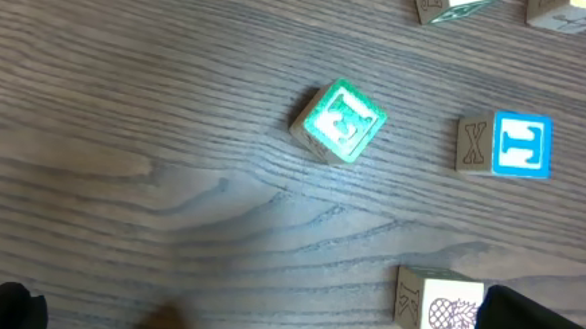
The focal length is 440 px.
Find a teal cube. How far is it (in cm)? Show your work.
Position in the image: (338, 121)
Edges: (310, 100), (366, 146)
Size in the image = √((366 − 310)² + (146 − 100)²) = 72 px
Actual size ≈ 3.4 cm
Depth = focal length × actual size / size in the image = 440 × 3.4 / 72 = 20.8 cm
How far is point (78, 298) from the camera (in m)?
0.215
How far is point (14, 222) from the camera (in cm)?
21.4
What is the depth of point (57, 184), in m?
0.217
